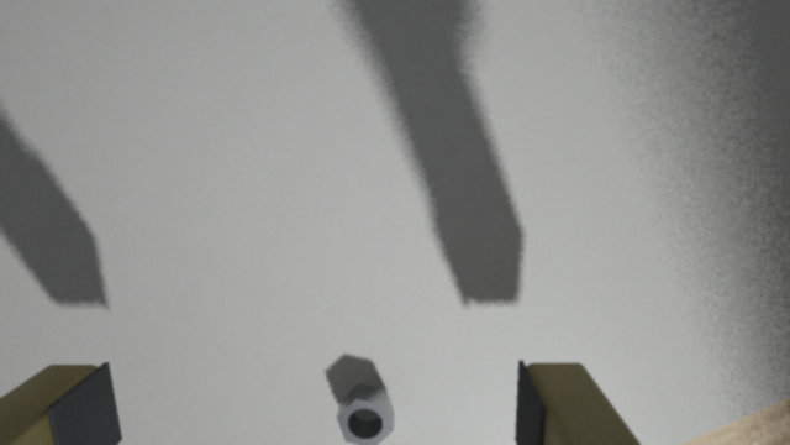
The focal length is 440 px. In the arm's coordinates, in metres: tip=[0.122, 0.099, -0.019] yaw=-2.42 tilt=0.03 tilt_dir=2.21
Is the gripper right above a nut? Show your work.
Nut: pixel (361, 427)
Spot straight below the gripper: (328, 356)
Gap right in the image ≈ 0.008 m
Gap up in the image ≈ -0.019 m
Image right, in the arm's axes = (cos(yaw), sin(yaw)) = (cos(-2.42), sin(-2.42)) = (-0.751, -0.661)
Image up, in the arm's axes = (-sin(yaw), cos(yaw)) = (0.661, -0.751)
Move = gap right * image right + gap up * image up = 0.008 * (-0.751, -0.661) + (-0.019) * (0.661, -0.751) = (-0.019, 0.009) m
New position = tip + move = (0.122, 0.099) + (-0.019, 0.009) = (0.103, 0.108) m
Length of the move = sqrt((-0.019)^2 + 0.009^2) = 0.021 m
Lined up (within 0.02 m)? 0.021 >= 0.02, so no
